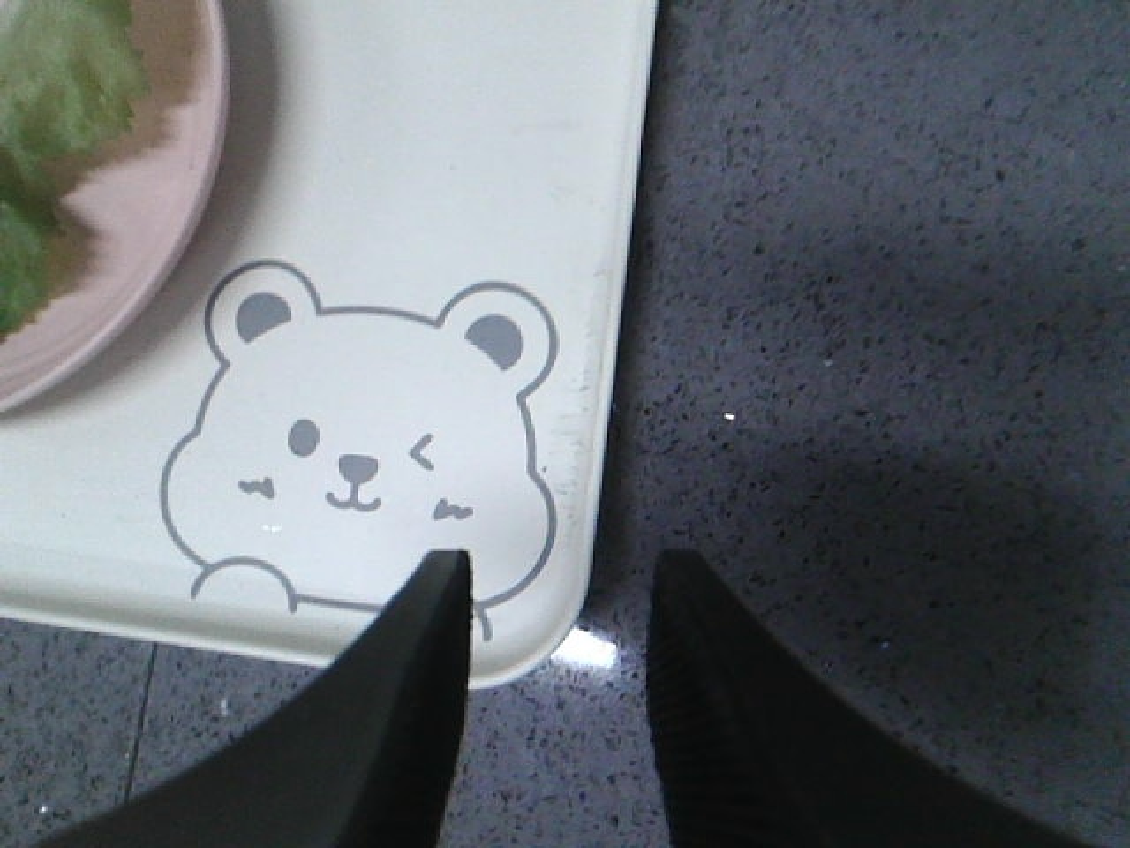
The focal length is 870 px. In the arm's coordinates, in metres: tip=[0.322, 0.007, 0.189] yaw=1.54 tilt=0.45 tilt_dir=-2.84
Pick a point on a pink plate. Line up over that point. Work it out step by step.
Pink plate: pixel (131, 212)
Going straight down, the gripper lands at: (625, 528)
Gap right in the picture ≈ -0.146 m
Gap up in the picture ≈ 0.089 m
Picture right, in the arm's axes = (cos(yaw), sin(yaw)) = (cos(1.54), sin(1.54)) = (0.031, 1.000)
Picture up, in the arm's axes = (-sin(yaw), cos(yaw)) = (-1.000, 0.031)
Move = gap right × picture right + gap up × picture up = -0.146 × (0.031, 1.000) + 0.089 × (-1.000, 0.031) = (-0.094, -0.143) m
Goal = tip + move = (0.322, 0.007) + (-0.094, -0.143) = (0.228, -0.136) m
Length of the move = √((-0.094)² + (-0.143)²) = 0.171 m
Lined up before moving (within 0.02 m)? 0.171 ≥ 0.02, so no
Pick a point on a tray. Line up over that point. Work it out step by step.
Tray: pixel (362, 380)
Going straight down, the gripper lands at: (625, 528)
Gap right in the picture ≈ -0.076 m
Gap up in the picture ≈ 0.041 m
Picture right, in the arm's axes = (cos(yaw), sin(yaw)) = (cos(1.54), sin(1.54)) = (0.031, 1.000)
Picture up, in the arm's axes = (-sin(yaw), cos(yaw)) = (-1.000, 0.031)
Move = gap right × picture right + gap up × picture up = -0.076 × (0.031, 1.000) + 0.041 × (-1.000, 0.031) = (-0.043, -0.075) m
Goal = tip + move = (0.322, 0.007) + (-0.043, -0.075) = (0.279, -0.068) m
Length of the move = √((-0.043)² + (-0.075)²) = 0.086 m
Lined up before moving (within 0.02 m)? 0.086 ≥ 0.02, so no
